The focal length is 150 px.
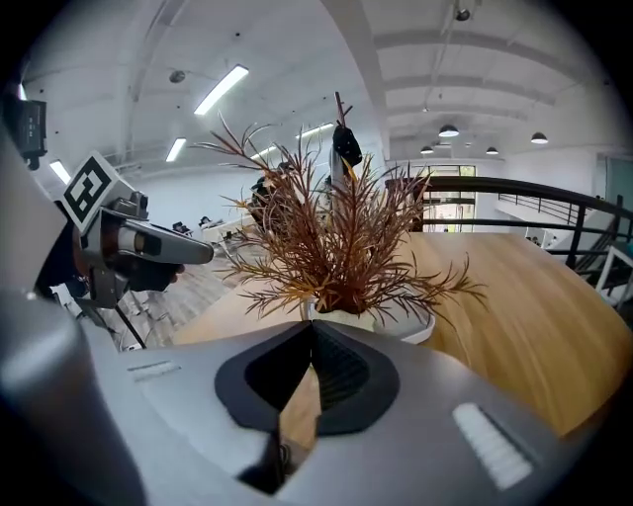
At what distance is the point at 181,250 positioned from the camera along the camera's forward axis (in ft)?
0.397

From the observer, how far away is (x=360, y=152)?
0.876m

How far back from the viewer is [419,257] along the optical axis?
1.520 feet

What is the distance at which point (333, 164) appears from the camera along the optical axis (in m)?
0.998

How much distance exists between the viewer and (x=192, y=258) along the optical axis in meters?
0.132

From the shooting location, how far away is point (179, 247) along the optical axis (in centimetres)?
11.9
